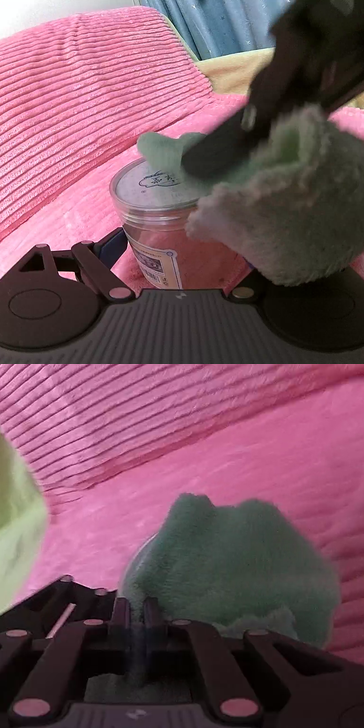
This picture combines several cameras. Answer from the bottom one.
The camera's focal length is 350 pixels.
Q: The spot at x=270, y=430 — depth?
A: 40.9 cm
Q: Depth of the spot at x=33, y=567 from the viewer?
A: 52.6 cm
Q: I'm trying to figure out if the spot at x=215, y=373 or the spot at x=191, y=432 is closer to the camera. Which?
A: the spot at x=215, y=373
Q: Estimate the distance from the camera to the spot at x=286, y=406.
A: 42.7 cm
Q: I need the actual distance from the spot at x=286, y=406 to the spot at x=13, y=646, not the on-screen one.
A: 44.5 cm
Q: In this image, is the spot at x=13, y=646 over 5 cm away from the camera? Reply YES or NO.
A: YES
